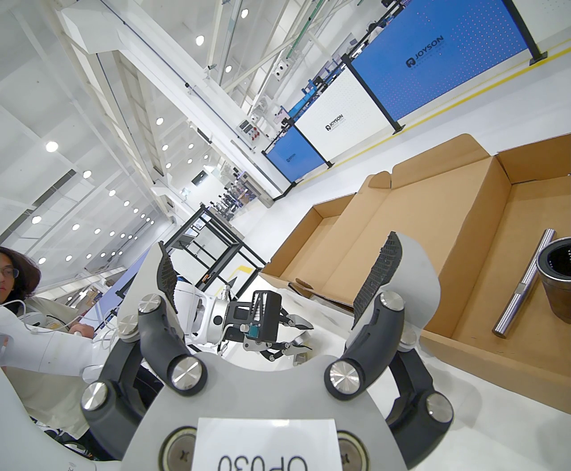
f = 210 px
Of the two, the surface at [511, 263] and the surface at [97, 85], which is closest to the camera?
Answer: the surface at [511, 263]
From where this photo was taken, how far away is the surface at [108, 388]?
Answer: 67 mm
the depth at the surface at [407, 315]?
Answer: 80 mm
